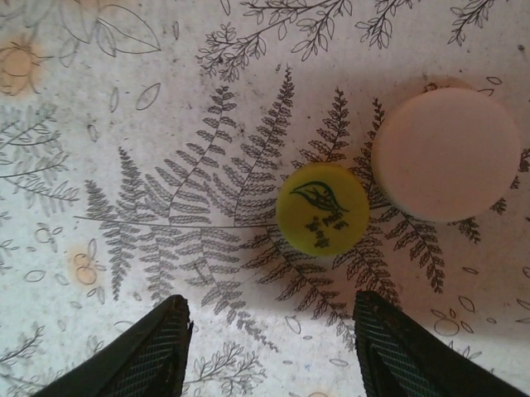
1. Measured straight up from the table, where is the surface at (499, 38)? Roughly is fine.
0 cm
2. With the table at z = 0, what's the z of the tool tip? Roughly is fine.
2 cm
